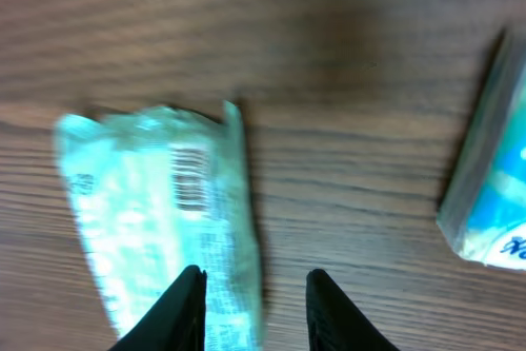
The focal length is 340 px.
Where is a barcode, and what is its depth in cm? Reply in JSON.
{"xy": [189, 157], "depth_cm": 11.8}
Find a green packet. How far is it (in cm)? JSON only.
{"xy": [153, 162], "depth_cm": 11.9}
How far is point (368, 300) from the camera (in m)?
0.160
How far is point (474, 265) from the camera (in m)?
0.143
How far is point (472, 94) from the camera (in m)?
0.117
